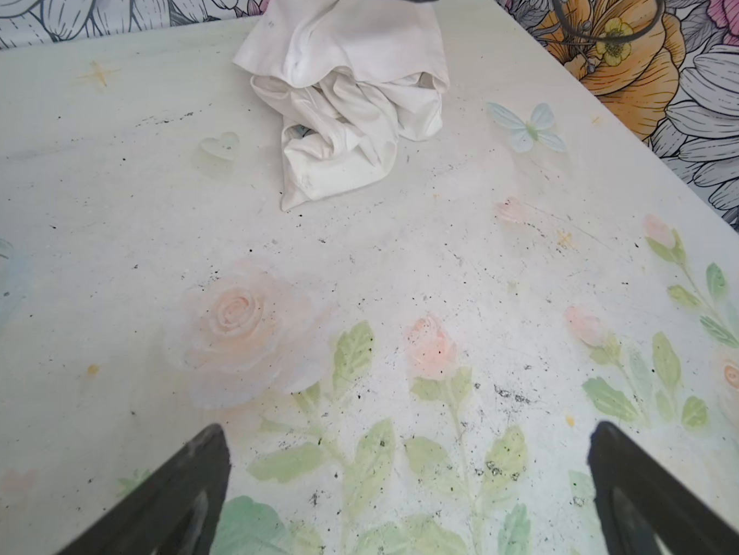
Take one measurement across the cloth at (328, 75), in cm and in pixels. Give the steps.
Physical span ≈ 18.3 cm
Edges: (261, 98), (441, 39)
Span in pixels = √((441 − 261)² + (98 − 39)²) = 189 px
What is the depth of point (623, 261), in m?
0.405
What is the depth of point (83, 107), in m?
0.327
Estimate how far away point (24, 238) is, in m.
0.263
